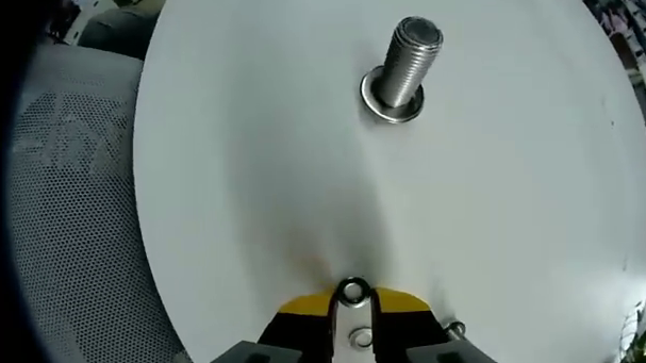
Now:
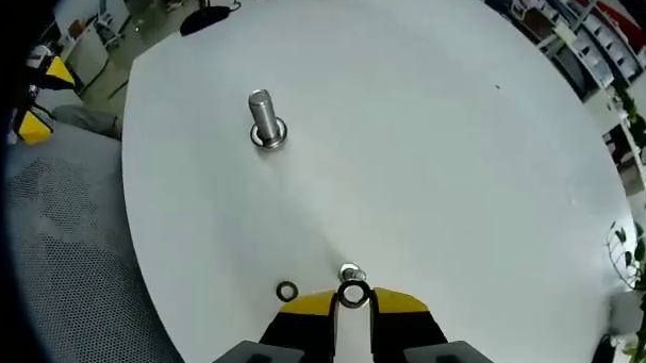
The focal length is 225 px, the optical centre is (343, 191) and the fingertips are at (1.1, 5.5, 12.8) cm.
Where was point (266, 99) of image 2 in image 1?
[434, 44]
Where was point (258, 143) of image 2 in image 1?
[369, 104]
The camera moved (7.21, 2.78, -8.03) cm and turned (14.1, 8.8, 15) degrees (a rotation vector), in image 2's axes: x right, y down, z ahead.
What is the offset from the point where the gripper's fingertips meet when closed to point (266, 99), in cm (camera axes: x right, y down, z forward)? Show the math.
Same point in image 1: (434, 44)
Lens distortion: too large to triangulate
Estimated depth ≈ 16.2 cm
Right of the camera ≈ -6.1 cm
Down from the camera ≈ -7.4 cm
From the fingertips = (right, down, depth) - fingertips = (-6.1, -7.4, 16.2) - (1.1, 5.5, 12.8) = (-7.2, -12.9, 3.4) cm
Would closing now pinch that exact spot? no
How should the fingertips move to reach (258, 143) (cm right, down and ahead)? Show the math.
Same point in image 1: (369, 104)
Lens distortion: too large to triangulate
Estimated depth ≈ 20.5 cm
Right of the camera ≈ -8.3 cm
Down from the camera ≈ -4.7 cm
From the fingertips = (right, down, depth) - fingertips = (-8.3, -4.7, 20.5) - (1.1, 5.5, 12.8) = (-9.4, -10.2, 7.7) cm
Would closing now pinch that exact spot? no
